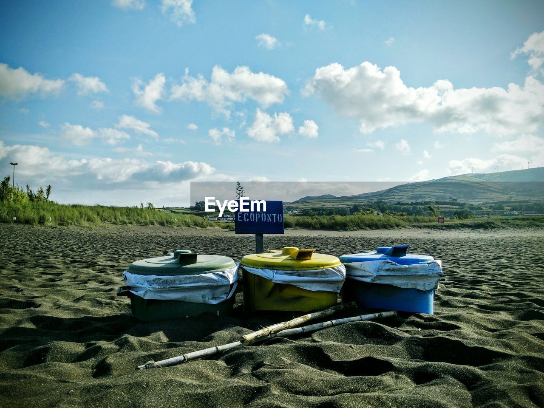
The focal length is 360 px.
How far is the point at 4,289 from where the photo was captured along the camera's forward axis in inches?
172

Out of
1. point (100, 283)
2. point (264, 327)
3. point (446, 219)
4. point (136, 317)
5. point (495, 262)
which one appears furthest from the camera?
point (446, 219)

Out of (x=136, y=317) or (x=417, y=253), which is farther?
(x=417, y=253)

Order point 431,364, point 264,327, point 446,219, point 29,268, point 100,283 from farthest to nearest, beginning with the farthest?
point 446,219, point 29,268, point 100,283, point 264,327, point 431,364

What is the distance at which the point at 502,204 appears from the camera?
63.5 metres

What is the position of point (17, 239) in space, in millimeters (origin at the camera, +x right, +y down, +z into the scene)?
(-7479, 1029, 10516)

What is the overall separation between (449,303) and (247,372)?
273 centimetres

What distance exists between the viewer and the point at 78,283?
483 cm

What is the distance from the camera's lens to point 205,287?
312cm

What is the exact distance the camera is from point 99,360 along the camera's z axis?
2365 mm

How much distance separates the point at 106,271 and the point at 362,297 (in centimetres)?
419

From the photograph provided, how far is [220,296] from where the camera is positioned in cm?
321

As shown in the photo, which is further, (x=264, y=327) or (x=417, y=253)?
(x=417, y=253)

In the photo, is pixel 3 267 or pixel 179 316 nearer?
pixel 179 316

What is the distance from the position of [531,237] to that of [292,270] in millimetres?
16630

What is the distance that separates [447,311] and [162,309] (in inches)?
108

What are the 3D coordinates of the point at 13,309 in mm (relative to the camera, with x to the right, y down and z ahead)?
(-2537, 1033, 3520)

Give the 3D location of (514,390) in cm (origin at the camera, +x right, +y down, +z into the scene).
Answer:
(126, 97, 186)

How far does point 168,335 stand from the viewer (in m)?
2.82

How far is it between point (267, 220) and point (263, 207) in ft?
0.56

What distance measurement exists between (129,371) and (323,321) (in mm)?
1676

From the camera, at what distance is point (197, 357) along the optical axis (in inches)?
91.5

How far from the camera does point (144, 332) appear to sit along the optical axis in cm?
286
